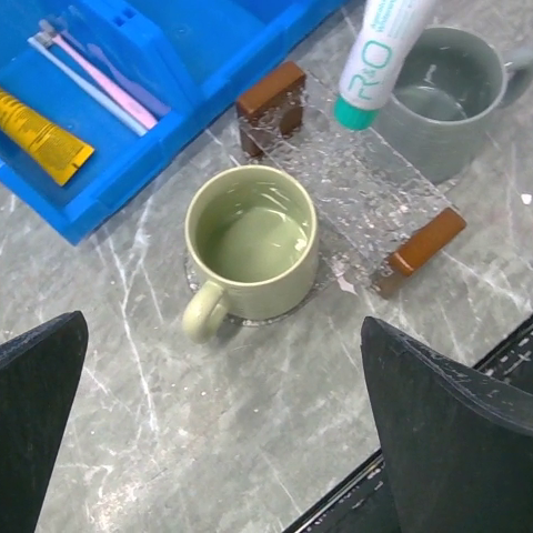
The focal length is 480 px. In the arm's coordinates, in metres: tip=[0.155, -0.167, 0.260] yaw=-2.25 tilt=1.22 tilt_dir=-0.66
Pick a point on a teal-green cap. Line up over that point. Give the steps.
Teal-green cap: at (355, 117)
Going straight down, the gripper lands at: (249, 392)
Offset right in the image ≈ 0.068 m
Offset up in the image ≈ 0.149 m
Image right, in the arm's axes = (cos(yaw), sin(yaw)) = (cos(-2.25), sin(-2.25)) = (-0.628, -0.778)
Image up, in the arm's axes = (-sin(yaw), cos(yaw)) = (0.778, -0.628)
Move = offset right · image right + offset up · image up = 0.068 · (-0.628, -0.778) + 0.149 · (0.778, -0.628) = (0.073, -0.146) m
Goal = tip + move = (0.155, -0.167) + (0.073, -0.146) = (0.228, -0.313) m
Length of the move = √(0.073² + (-0.146)²) = 0.163 m
Already lined up (within 0.02 m)? 0.163 ≥ 0.02, so no
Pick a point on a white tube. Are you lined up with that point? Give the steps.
White tube: at (389, 49)
Going straight down, the gripper lands at: (249, 392)
Offset right in the image ≈ 0.077 m
Offset up in the image ≈ 0.155 m
Image right, in the arm's axes = (cos(yaw), sin(yaw)) = (cos(-2.25), sin(-2.25)) = (-0.628, -0.778)
Image up, in the arm's axes = (-sin(yaw), cos(yaw)) = (0.778, -0.628)
Move = offset right · image right + offset up · image up = 0.077 · (-0.628, -0.778) + 0.155 · (0.778, -0.628) = (0.072, -0.157) m
Goal = tip + move = (0.155, -0.167) + (0.072, -0.157) = (0.227, -0.324) m
Length of the move = √(0.072² + (-0.157)²) = 0.173 m
Lined up (within 0.02 m)? 0.173 ≥ 0.02, so no
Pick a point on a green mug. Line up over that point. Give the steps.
Green mug: at (251, 221)
Going straight down, the gripper lands at: (249, 392)
Offset right in the image ≈ 0.000 m
Offset up in the image ≈ 0.144 m
Image right, in the arm's axes = (cos(yaw), sin(yaw)) = (cos(-2.25), sin(-2.25)) = (-0.628, -0.778)
Image up, in the arm's axes = (-sin(yaw), cos(yaw)) = (0.778, -0.628)
Move = offset right · image right + offset up · image up = 0.000 · (-0.628, -0.778) + 0.144 · (0.778, -0.628) = (0.112, -0.090) m
Goal = tip + move = (0.155, -0.167) + (0.112, -0.090) = (0.267, -0.257) m
Length of the move = √(0.112² + (-0.090)²) = 0.144 m
Already lined up (within 0.02 m)? 0.144 ≥ 0.02, so no
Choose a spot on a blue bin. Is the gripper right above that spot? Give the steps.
Blue bin: at (195, 49)
Going straight down, the gripper lands at: (249, 392)
Offset right in the image ≈ -0.058 m
Offset up in the image ≈ 0.338 m
Image right, in the arm's axes = (cos(yaw), sin(yaw)) = (cos(-2.25), sin(-2.25)) = (-0.628, -0.778)
Image up, in the arm's axes = (-sin(yaw), cos(yaw)) = (0.778, -0.628)
Move = offset right · image right + offset up · image up = -0.058 · (-0.628, -0.778) + 0.338 · (0.778, -0.628) = (0.299, -0.167) m
Goal = tip + move = (0.155, -0.167) + (0.299, -0.167) = (0.454, -0.334) m
Length of the move = √(0.299² + (-0.167)²) = 0.342 m
Lined up (within 0.02 m)? 0.342 ≥ 0.02, so no
